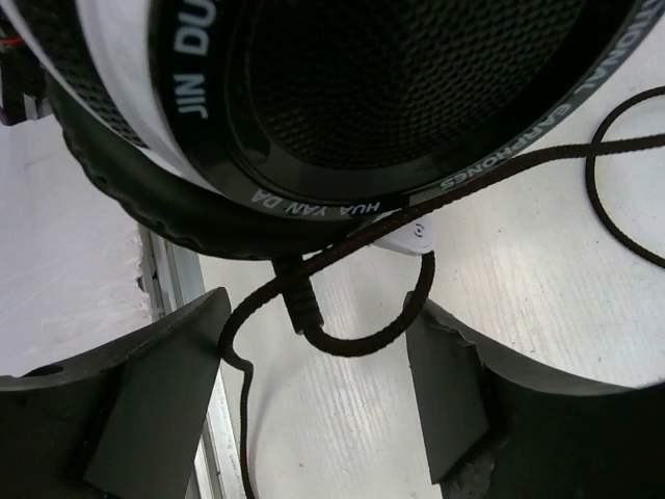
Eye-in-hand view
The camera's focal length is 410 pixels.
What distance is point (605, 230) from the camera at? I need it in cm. I'd estimate 22.6 cm.
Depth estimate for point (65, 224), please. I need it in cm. It's about 32.6 cm away.
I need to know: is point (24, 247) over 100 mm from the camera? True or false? True
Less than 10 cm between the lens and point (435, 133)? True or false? True
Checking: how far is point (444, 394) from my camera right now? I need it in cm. It's roughly 10.3 cm from the lens.
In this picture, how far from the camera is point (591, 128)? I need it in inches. The camera is 9.3 in from point (591, 128).
